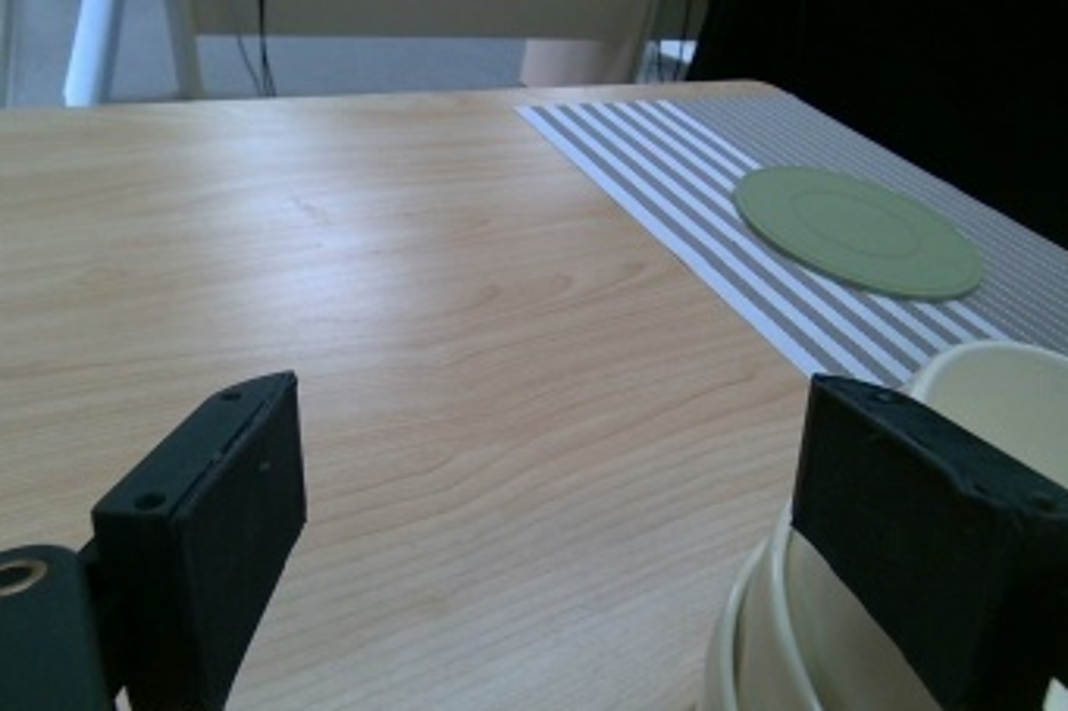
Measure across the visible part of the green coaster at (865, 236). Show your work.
Real size ≈ 15.9 cm
Edges: (734, 191), (981, 273)
Apparent size = √((981 − 734)² + (273 − 191)²) = 260 px
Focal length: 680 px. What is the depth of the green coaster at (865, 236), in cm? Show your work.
Depth = focal length × real size ÷ apparent size = 680 × 15.9 ÷ 260 = 41.6 cm
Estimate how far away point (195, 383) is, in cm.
26.6
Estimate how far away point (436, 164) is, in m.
0.432
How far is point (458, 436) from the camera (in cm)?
26.6
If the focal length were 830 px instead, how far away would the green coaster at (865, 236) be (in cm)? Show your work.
Depth = focal length × real size ÷ apparent size = 830 × 15.9 ÷ 260 = 50.8 cm
